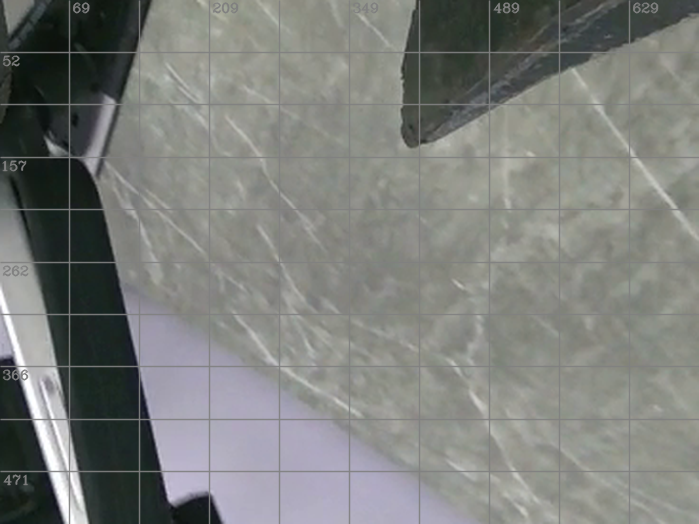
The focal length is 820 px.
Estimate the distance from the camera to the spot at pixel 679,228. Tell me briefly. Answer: About 0.504 m from the camera.
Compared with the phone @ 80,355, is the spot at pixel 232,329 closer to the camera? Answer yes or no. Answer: no
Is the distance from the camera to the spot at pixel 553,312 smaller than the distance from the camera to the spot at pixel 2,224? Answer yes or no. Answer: no
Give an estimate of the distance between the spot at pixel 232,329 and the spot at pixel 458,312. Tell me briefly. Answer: Around 0.233 m.
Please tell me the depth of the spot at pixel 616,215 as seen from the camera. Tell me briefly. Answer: Roughly 0.512 m from the viewpoint.
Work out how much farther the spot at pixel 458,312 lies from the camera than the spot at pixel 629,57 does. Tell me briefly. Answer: The spot at pixel 458,312 is farther by 0.183 m.
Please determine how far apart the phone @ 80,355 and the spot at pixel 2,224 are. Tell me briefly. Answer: Approximately 0.024 m.
